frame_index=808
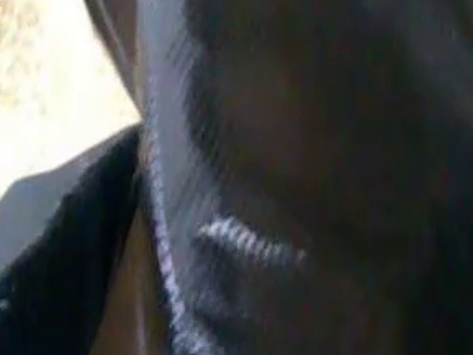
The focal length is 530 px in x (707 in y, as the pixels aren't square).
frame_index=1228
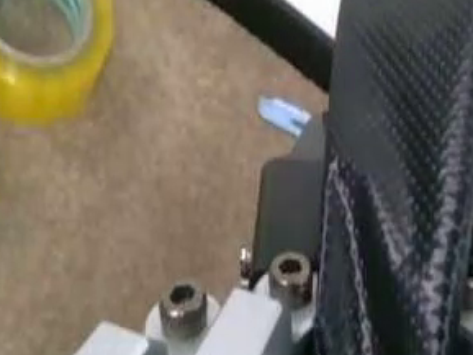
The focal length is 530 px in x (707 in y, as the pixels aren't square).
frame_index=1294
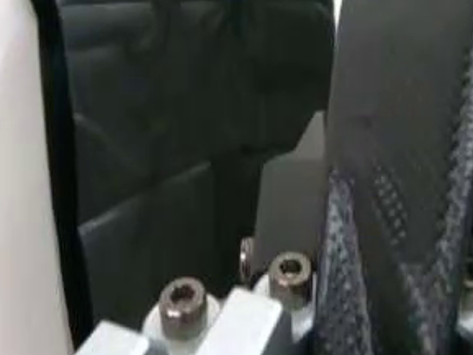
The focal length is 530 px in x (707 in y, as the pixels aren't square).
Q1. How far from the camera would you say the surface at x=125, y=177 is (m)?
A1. 0.451

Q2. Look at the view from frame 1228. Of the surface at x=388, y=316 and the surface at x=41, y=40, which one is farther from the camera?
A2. surface at x=41, y=40

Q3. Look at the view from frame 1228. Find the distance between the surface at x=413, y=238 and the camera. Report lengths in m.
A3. 0.084

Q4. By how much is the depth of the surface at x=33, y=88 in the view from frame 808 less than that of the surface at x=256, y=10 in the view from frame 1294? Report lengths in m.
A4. 0.155

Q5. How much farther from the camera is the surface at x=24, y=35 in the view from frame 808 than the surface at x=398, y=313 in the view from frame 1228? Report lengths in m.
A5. 0.295

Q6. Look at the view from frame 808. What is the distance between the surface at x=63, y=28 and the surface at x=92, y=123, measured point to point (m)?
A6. 0.059

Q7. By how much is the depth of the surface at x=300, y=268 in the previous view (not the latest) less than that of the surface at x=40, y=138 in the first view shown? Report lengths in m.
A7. 0.263

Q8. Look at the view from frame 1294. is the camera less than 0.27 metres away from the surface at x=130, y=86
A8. No

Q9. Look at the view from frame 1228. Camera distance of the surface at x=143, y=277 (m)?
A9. 0.444

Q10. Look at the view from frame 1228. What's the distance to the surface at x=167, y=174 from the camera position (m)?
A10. 0.484

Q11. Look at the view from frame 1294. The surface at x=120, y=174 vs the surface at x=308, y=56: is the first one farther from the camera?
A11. No

